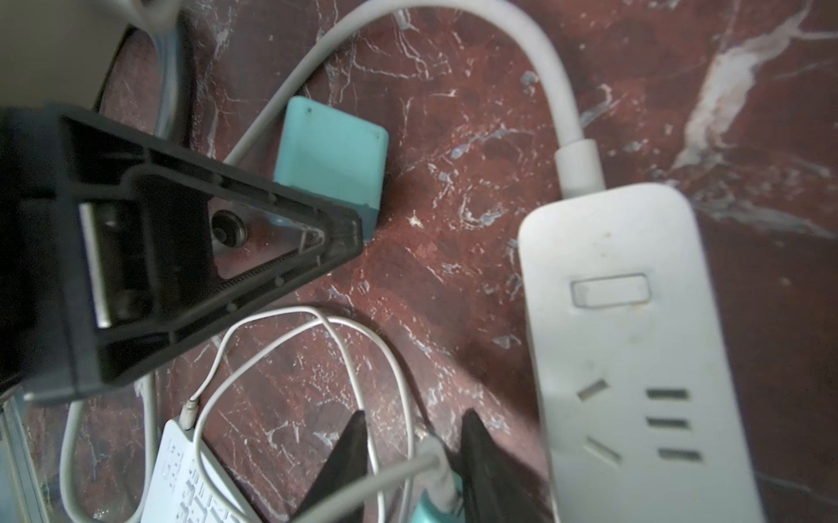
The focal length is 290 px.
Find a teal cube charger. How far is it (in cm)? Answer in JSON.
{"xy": [333, 147], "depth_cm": 12.1}
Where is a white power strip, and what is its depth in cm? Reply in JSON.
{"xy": [644, 438], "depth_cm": 7.1}
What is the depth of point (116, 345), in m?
0.07
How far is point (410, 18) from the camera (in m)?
0.14
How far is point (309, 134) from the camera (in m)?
0.12
